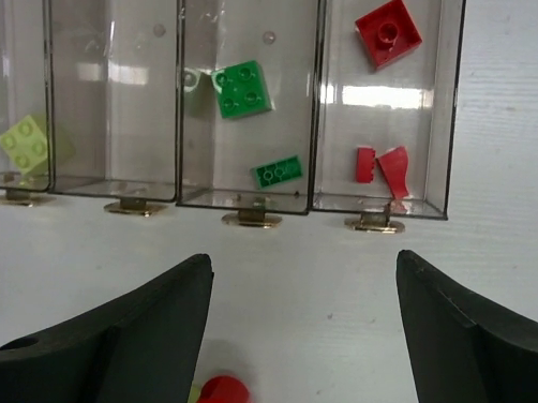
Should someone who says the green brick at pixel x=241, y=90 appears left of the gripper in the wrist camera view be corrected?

No

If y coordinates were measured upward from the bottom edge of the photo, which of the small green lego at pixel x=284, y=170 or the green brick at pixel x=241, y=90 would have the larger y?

The green brick

